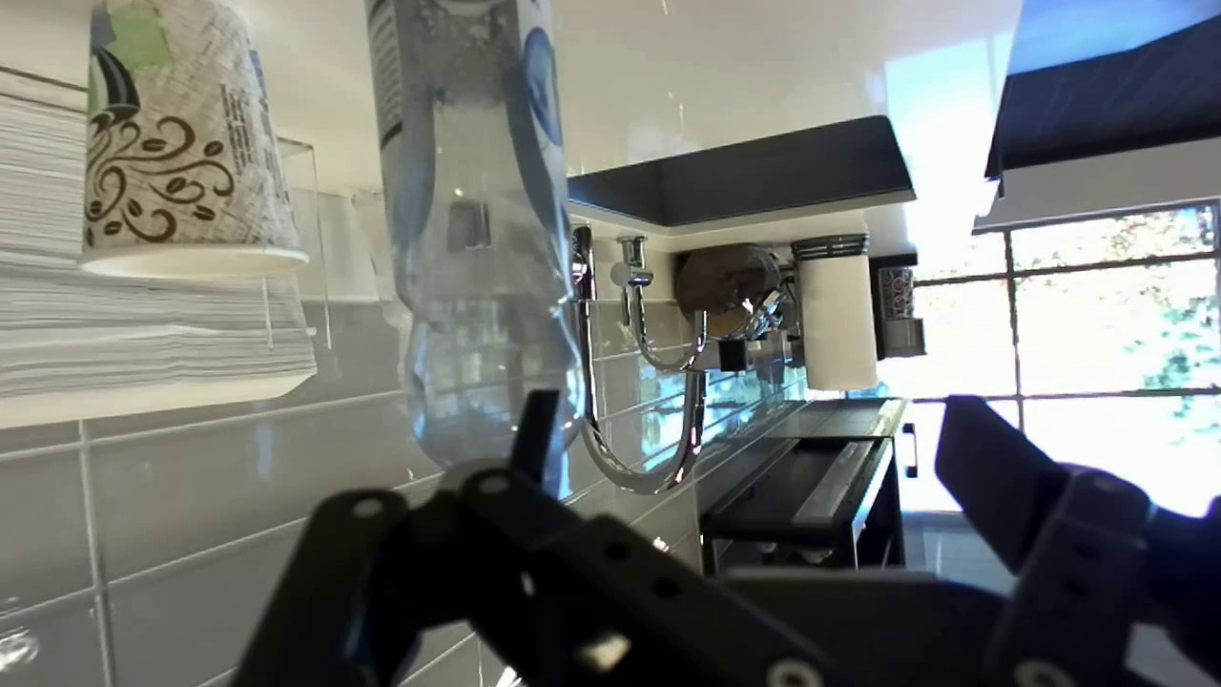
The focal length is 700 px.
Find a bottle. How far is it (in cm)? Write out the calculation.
Pixel: (464, 55)
Edge pixels: (391, 235), (566, 218)
Apparent size = sqrt((566 - 391)**2 + (235 - 218)**2) = 176 px
Physical size ~ 5.1 cm
Distance from the camera = focal length * physical size / apparent size = 700 * 5.1 / 176 = 20.3 cm
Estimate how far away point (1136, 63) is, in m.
3.181
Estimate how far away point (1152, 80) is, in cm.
335.4
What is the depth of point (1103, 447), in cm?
438.1
